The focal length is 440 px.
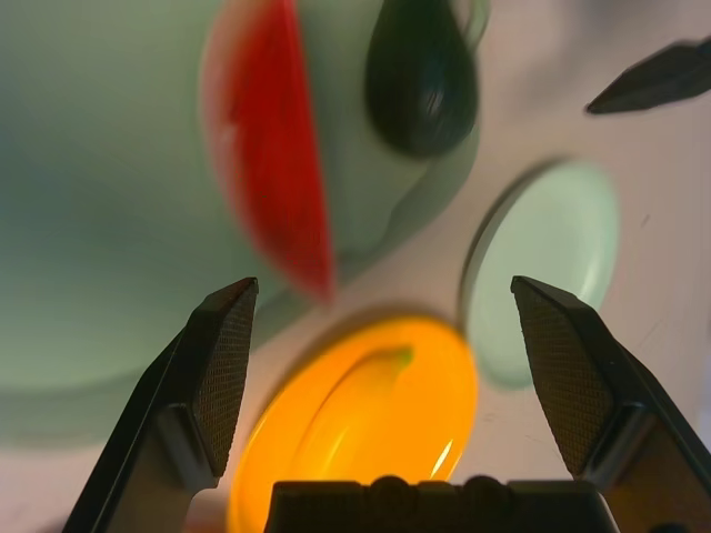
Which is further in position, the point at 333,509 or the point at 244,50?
the point at 244,50

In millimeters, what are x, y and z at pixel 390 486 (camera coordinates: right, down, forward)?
(6, 33, 65)

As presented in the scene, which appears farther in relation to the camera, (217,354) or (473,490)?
(217,354)

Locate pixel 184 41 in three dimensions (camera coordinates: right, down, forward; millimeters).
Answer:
(-75, -102, 197)

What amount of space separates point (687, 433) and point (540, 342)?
0.135ft

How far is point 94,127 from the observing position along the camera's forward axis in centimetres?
18.8

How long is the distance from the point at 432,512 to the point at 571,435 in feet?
0.153

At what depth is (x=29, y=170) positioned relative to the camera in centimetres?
18.1

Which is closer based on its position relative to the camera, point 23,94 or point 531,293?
point 531,293

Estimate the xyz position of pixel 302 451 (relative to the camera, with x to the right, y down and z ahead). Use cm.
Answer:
(-3.1, 12.1, 28.4)

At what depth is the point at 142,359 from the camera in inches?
8.97

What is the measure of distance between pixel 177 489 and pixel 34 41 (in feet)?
0.595

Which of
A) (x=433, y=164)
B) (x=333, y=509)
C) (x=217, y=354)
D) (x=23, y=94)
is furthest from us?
(x=433, y=164)

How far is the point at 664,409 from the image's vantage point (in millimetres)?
75

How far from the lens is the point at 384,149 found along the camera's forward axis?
273mm

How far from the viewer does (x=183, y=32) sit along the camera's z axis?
0.195 meters

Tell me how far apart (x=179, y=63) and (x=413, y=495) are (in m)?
0.204

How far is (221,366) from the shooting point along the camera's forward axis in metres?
0.095

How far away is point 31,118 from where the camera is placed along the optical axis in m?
0.176

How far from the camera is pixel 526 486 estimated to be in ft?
0.211

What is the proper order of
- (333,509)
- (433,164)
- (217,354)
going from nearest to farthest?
1. (333,509)
2. (217,354)
3. (433,164)

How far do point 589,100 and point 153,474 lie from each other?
1.390ft
